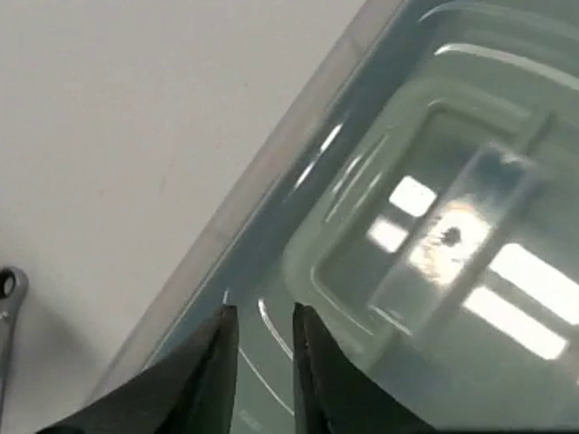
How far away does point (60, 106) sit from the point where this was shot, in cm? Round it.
about 62 centimeters
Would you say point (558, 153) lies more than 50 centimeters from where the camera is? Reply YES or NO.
NO
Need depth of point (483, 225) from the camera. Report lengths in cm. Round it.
about 30 centimeters
